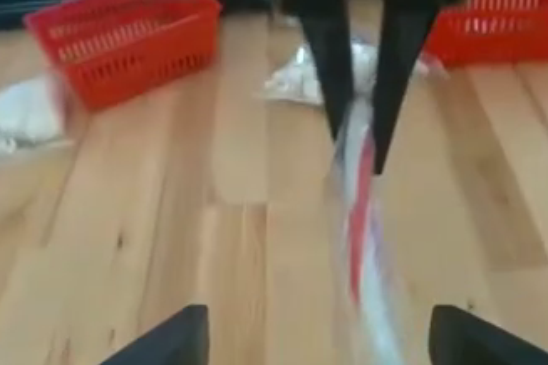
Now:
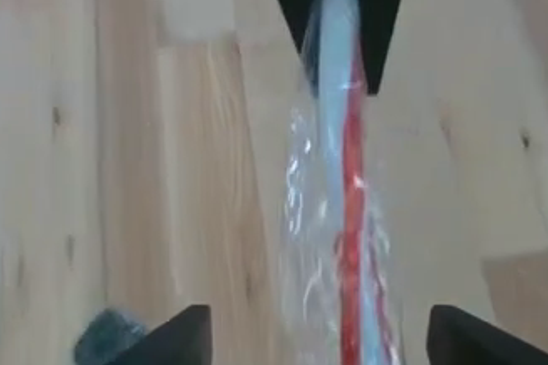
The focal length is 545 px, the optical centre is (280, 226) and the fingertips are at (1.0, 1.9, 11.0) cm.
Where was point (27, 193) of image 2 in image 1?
[85, 293]
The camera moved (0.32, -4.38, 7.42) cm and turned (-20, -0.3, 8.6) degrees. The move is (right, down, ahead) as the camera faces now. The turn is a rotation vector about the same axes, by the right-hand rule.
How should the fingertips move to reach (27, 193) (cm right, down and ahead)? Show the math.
Match in image 1: (85, 293)
Lens distortion: small
Corrected for the turn = (85, 293) rotated by (20, 0.3, -8.6) degrees = (84, 130)
Parallax in y = 130 − 193 = -63 px
Pixels from centre = 130 − 226 = -96 px
Depth = (focal length × move down − pixels from centre × move ahead) / parallax = (545 × (-4.38) − (-96) × 7.42) / (-63) = (-2387.1 − (-712.32)) / (-63) = -1674.78 / (-63) = 26.6 cm
Right of the camera = (x − centre x) × depth / focal length = (27 − 280) × 26.6 / 545 = -12.3 cm
Down from the camera = (y − centre y) × depth / focal length = (193 − 226) × 26.6 / 545 = -1.6 cm
Offset = (right, down, depth) − fingertips = (-12.3, -1.6, 26.6) − (1.0, 1.9, 11.0) = (-13.3, -3.5, 15.6) cm
Between the fingers? no
